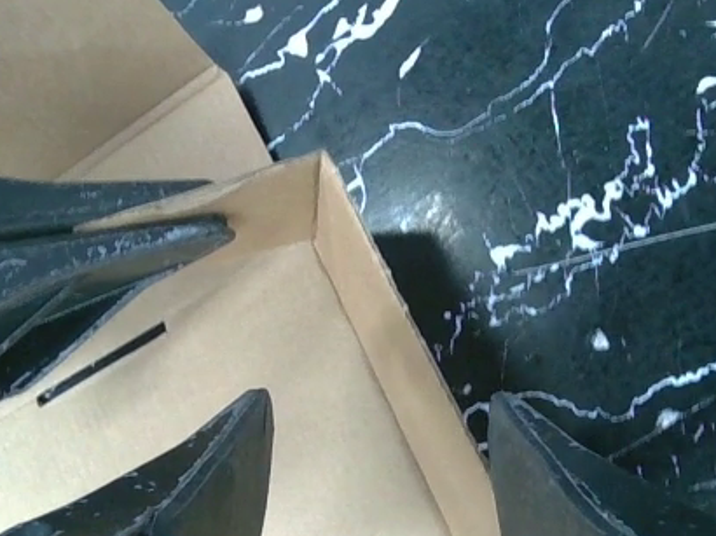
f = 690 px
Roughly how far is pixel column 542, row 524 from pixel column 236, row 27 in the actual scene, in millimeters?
198mm.

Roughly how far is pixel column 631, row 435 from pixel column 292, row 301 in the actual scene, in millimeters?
108mm.

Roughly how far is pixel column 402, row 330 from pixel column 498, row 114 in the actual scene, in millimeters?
84mm.

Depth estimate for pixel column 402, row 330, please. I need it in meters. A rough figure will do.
0.15m.

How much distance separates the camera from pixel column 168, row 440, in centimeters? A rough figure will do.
23cm.

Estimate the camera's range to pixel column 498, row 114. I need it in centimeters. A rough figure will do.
20cm.

